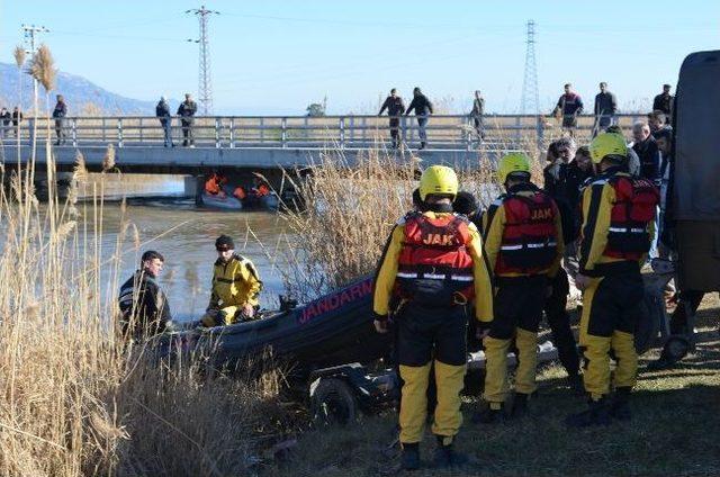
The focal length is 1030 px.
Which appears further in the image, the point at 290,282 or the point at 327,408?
the point at 290,282

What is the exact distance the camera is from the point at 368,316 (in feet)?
21.4

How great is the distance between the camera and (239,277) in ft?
29.7

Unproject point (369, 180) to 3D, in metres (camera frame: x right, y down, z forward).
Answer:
(0.09, -0.54, 9.60)

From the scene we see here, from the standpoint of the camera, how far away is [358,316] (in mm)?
6535

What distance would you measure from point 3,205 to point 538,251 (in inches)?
114

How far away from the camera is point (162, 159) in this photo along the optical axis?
27516mm

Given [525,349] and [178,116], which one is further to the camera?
[178,116]

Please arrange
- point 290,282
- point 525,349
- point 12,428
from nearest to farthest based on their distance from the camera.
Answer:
point 12,428 < point 525,349 < point 290,282

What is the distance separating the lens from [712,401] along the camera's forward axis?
5.84 metres

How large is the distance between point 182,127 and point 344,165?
17.5 meters

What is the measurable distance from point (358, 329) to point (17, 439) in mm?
2433

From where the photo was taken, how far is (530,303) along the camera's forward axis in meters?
5.88

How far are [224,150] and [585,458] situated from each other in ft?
73.0

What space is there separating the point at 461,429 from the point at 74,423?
2.15 meters

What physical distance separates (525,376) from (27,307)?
277cm

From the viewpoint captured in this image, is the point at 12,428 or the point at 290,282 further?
the point at 290,282

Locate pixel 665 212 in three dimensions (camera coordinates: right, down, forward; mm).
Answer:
(1784, -154, 6039)

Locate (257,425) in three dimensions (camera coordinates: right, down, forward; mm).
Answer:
(-675, 1228, 6777)

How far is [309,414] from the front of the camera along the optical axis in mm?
6871

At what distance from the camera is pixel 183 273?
50.3 ft

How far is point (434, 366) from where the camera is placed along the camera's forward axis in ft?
17.1

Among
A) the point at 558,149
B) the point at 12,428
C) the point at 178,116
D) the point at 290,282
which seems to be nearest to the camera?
the point at 12,428
